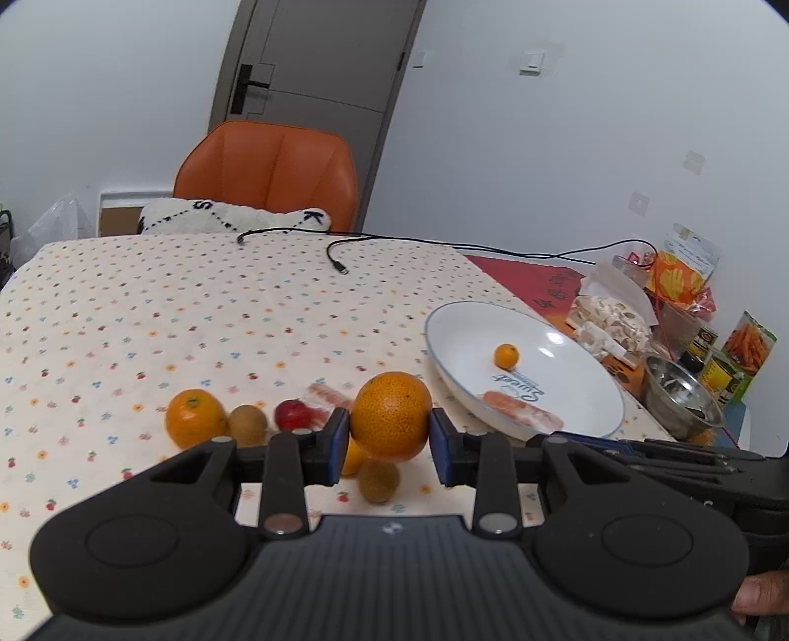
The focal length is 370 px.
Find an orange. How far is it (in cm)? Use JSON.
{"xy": [390, 410], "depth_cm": 14.4}
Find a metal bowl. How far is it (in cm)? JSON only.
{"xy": [689, 417], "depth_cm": 30.1}
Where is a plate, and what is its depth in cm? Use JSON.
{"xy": [557, 388], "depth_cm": 35.1}
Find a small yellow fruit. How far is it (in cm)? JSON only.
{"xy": [505, 357], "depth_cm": 34.8}
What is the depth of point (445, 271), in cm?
58.0
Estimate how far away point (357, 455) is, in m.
0.205
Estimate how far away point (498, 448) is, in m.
0.095
